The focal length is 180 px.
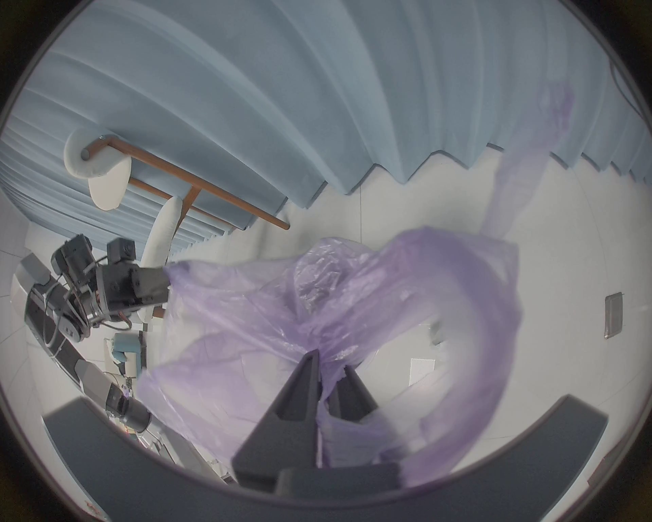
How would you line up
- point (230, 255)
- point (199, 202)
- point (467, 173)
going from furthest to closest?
point (230, 255) → point (199, 202) → point (467, 173)

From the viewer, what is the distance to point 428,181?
455 mm

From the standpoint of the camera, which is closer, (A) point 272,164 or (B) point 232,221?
(A) point 272,164

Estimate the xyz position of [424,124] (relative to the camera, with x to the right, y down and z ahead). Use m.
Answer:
(0.236, -0.326, 0.317)

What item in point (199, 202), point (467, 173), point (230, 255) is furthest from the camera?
point (230, 255)

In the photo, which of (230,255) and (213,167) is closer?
(213,167)

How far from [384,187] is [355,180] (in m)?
0.097

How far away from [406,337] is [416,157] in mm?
472

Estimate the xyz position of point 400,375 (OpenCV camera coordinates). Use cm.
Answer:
(19.2, 28.9, 37.9)

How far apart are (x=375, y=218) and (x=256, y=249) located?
0.552 meters

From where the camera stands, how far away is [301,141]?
1.206 feet

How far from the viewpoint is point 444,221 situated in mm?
411

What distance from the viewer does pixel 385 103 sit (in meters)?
0.250

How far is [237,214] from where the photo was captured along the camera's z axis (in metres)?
0.800

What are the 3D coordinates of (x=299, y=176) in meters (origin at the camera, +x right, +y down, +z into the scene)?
(-0.085, -0.280, 0.546)

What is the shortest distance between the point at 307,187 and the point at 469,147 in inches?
20.39

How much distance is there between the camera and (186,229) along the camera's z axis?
0.906 metres

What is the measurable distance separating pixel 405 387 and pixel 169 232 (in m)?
0.708

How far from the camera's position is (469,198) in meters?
0.382

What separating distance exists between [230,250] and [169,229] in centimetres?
58.3

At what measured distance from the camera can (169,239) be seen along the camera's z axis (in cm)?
34.5

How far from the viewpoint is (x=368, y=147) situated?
44.7 cm

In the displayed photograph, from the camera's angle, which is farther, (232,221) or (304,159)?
(232,221)
